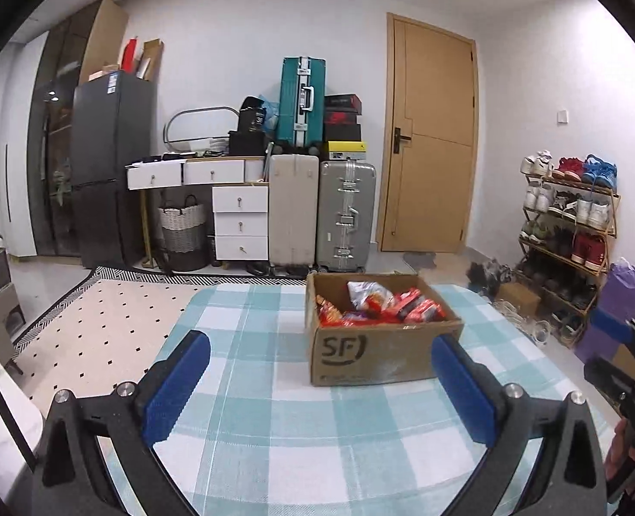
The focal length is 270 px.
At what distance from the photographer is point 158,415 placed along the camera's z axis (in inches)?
2.44

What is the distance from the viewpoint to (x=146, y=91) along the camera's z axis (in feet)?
5.516

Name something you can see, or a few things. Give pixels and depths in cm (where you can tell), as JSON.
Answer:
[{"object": "dotted rug", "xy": [95, 322]}, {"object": "teal-and-white checked cloth", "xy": [259, 330], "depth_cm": 54.5}, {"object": "brown cardboard box", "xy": [371, 356], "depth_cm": 37.9}, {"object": "shoe rack", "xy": [570, 227]}, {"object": "wooden door", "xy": [432, 132], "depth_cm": 231.1}, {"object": "dark fridge", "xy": [108, 166], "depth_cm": 153.3}]

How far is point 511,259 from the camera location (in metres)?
2.042

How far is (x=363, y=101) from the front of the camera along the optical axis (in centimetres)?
215.5

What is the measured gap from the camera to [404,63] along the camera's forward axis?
6.704 feet

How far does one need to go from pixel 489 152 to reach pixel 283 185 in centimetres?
222.6

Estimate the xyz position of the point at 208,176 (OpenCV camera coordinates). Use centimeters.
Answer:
(-79.6, -59.0, 175.0)

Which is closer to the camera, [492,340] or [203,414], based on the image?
[203,414]

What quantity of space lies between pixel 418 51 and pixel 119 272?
11.804 feet

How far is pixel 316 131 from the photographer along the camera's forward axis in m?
1.801

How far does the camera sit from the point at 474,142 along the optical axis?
2.361 m

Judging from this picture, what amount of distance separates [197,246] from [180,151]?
0.921 meters

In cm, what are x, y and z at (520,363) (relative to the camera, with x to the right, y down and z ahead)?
(44.4, 23.2, 41.8)

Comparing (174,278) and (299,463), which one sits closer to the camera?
(299,463)

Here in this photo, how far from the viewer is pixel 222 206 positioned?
1.847m

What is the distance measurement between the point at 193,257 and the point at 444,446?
2.096 meters

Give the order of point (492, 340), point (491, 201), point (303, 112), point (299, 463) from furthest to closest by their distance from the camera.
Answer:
point (491, 201)
point (303, 112)
point (492, 340)
point (299, 463)
